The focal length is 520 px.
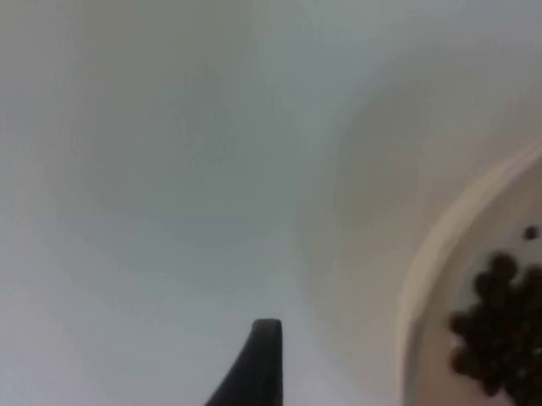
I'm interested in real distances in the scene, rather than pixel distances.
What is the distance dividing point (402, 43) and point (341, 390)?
129 millimetres

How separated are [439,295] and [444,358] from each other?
2.4 cm

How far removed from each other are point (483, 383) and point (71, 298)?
15.5 cm

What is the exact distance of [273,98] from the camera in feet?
0.596

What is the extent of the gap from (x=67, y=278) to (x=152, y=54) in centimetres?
8.4

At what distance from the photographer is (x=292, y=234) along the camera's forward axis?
0.190 metres

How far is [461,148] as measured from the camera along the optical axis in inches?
7.44

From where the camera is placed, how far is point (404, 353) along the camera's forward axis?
0.197 m

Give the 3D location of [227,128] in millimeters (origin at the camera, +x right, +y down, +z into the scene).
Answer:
(-16, -29, 182)

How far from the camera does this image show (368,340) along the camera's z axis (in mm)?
198

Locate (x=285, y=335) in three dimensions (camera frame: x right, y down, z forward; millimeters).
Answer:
(4, 46, 195)

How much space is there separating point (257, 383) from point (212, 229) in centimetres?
10.4

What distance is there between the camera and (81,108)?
0.584 feet

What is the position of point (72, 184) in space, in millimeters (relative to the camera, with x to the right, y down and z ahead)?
(-70, -10, 182)

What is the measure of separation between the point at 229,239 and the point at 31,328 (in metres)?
0.077

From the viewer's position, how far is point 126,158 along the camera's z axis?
0.595 ft

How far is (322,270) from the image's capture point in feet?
0.631

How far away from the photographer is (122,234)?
18.5cm
